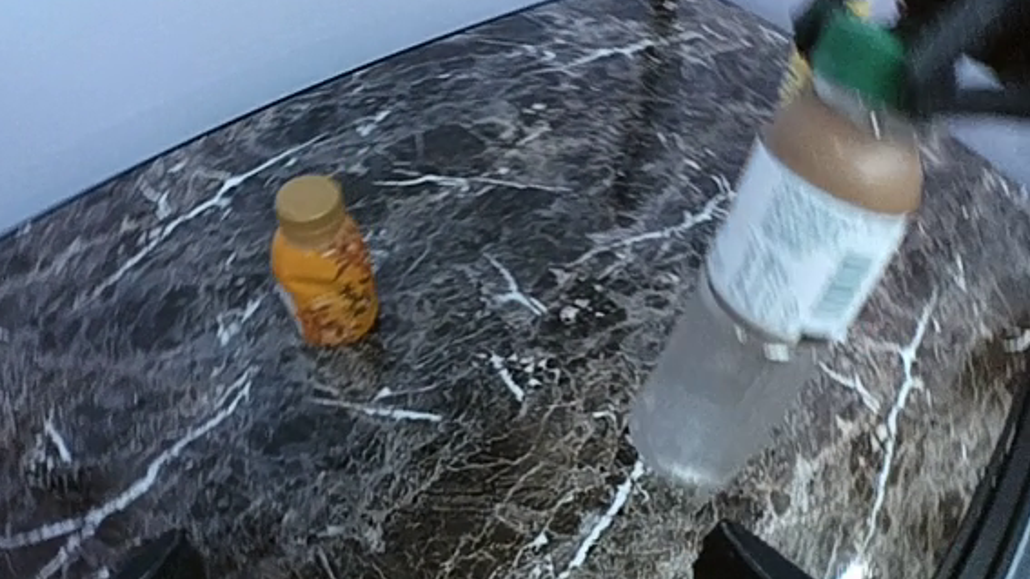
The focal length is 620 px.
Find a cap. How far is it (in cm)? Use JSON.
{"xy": [860, 53], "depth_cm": 12.7}
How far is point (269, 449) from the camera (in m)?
0.372
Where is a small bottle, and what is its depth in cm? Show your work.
Location: (322, 269)
Edge pixels: (275, 273), (366, 248)
Size in pixels = √((366 - 275)² + (273 - 248)²) = 94 px
Actual size ≈ 5.9 cm
Depth = focal length · actual size / size in pixels = 620 · 5.9 / 94 = 38.9 cm
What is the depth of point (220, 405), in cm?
39.3
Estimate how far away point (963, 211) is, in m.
0.510
